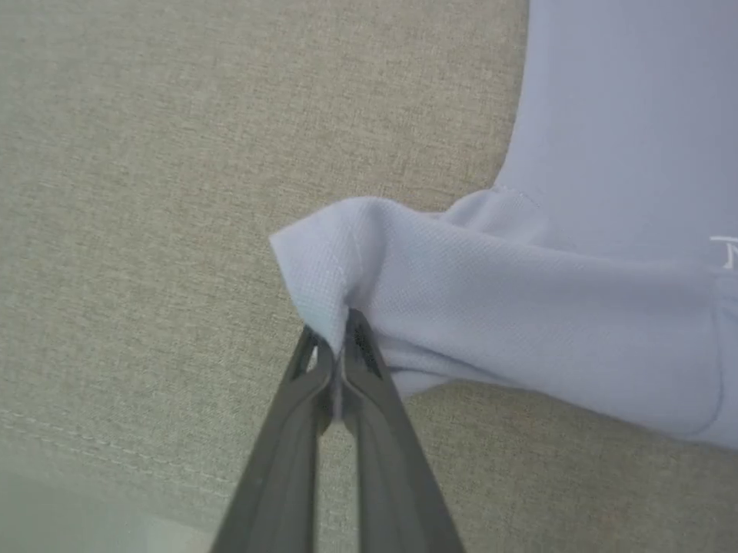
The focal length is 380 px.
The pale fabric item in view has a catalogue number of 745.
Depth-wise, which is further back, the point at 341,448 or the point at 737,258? the point at 737,258
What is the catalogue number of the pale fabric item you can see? Its catalogue number is 745.
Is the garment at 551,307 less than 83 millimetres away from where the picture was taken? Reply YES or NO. NO
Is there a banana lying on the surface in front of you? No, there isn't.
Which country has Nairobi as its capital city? Nairobi is the capital of Kenya.
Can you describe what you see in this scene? A pale lavender or light-blue piece of fabric that looks like a garment lies on a beige, woven-looking surface. The dark jaws of my gripper reach in from the bottom of the view and are pinching a bunched part of the fabric. A line of stitching runs along the surface near the lower left.
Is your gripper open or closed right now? Closed, pinching the fabric
